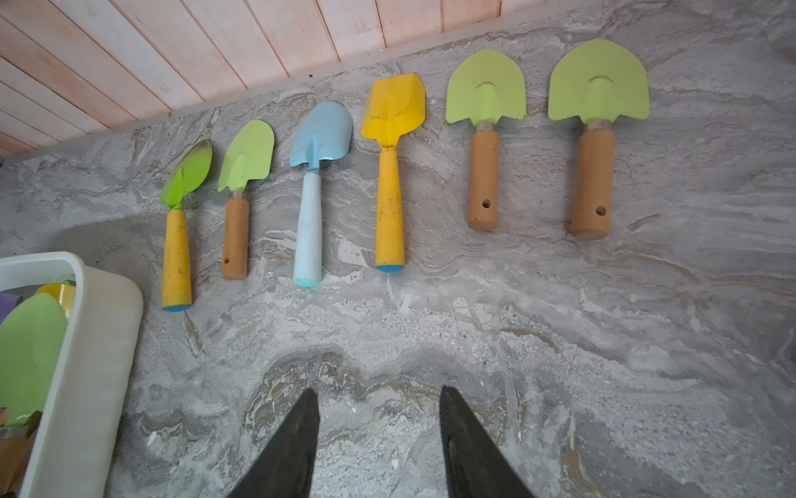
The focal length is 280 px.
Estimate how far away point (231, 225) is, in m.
0.286
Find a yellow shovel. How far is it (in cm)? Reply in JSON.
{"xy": [396, 101], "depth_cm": 27.3}
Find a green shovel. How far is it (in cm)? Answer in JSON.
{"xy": [598, 78], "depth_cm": 23.9}
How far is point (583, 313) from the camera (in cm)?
20.6
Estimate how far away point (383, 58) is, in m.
0.338
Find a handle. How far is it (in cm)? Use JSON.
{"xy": [308, 270], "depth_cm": 25.1}
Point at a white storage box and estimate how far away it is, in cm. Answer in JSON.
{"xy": [76, 438], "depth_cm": 23.4}
